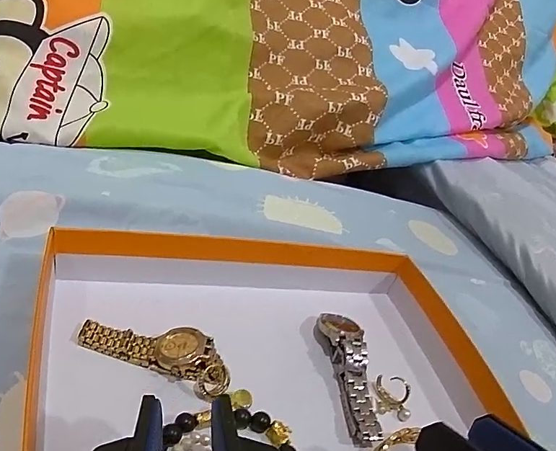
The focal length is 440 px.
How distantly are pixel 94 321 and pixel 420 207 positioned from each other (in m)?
0.361

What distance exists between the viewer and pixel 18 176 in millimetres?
258

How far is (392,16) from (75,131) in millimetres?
402

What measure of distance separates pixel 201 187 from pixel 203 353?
165 millimetres

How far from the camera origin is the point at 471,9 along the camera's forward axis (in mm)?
569

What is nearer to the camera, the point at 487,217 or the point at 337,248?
the point at 337,248

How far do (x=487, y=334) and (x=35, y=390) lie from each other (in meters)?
0.284

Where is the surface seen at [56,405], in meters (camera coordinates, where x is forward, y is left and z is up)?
(0.141, 0.082, -0.067)

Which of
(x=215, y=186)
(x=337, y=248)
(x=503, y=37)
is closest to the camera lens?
(x=337, y=248)

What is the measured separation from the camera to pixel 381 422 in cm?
19.0

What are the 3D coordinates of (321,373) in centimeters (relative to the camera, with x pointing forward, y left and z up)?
(20.4, -2.3, -7.0)

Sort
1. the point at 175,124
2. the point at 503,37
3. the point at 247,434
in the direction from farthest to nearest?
the point at 503,37 > the point at 175,124 > the point at 247,434

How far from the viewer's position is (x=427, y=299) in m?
0.250

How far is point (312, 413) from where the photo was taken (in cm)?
18.1

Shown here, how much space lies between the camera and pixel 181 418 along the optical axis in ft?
0.508

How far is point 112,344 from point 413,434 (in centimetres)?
14.5

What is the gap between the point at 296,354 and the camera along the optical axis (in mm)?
210

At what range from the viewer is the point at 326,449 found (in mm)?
168

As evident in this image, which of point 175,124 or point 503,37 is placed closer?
point 175,124

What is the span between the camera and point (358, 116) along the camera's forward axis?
434 millimetres

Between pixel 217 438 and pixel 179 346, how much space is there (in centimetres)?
8.5

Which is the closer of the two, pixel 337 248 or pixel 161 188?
pixel 337 248

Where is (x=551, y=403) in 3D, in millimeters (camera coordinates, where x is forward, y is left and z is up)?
(247, -196, -109)
